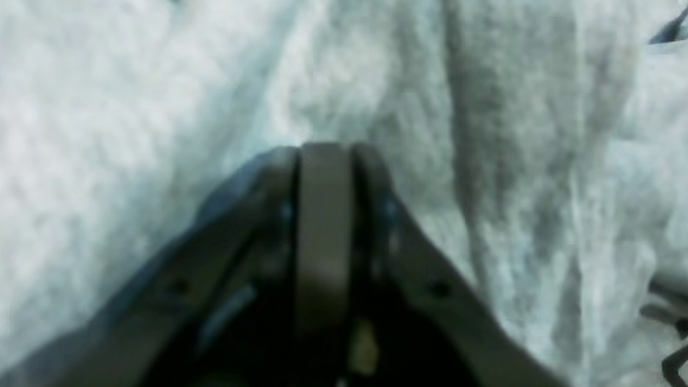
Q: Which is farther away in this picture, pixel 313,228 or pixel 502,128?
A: Of the pair pixel 313,228 and pixel 502,128, the one farther out is pixel 502,128.
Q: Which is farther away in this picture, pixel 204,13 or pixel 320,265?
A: Of the pair pixel 204,13 and pixel 320,265, the one farther out is pixel 204,13.
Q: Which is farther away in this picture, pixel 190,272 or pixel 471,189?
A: Of the pair pixel 190,272 and pixel 471,189, the one farther out is pixel 471,189.
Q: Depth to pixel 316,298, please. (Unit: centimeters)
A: From where the picture was taken, pixel 316,298 is about 9.8 cm away.
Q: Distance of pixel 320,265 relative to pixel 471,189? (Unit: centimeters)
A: The estimated distance from pixel 320,265 to pixel 471,189 is 6.8 cm.
